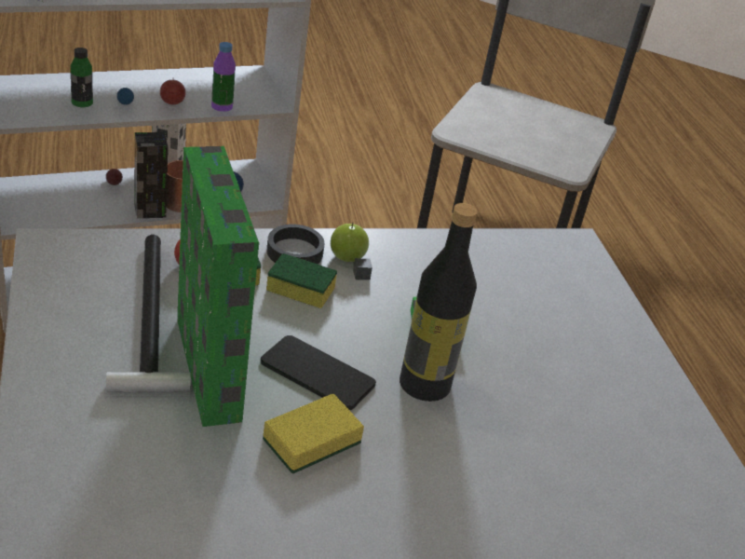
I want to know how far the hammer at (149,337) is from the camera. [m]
1.45 m.
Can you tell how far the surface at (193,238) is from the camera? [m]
1.33 m.
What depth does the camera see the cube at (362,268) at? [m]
1.66 m.
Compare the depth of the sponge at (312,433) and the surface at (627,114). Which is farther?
The surface at (627,114).
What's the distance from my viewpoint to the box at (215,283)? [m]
1.22 m.
